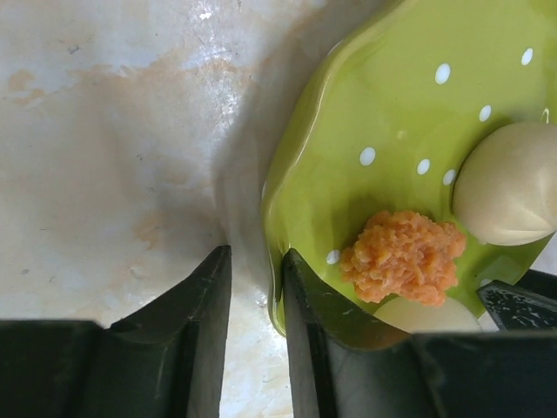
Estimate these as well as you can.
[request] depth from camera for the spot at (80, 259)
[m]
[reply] 0.123 m, roughly.
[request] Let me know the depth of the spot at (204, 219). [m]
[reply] Depth: 0.139 m.
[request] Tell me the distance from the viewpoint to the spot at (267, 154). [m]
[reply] Approximately 0.140 m.
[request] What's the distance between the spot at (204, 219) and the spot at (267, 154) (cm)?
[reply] That's roughly 3.4 cm.
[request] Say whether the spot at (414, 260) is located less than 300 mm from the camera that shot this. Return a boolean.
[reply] True
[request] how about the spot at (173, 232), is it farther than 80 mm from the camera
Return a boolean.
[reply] True
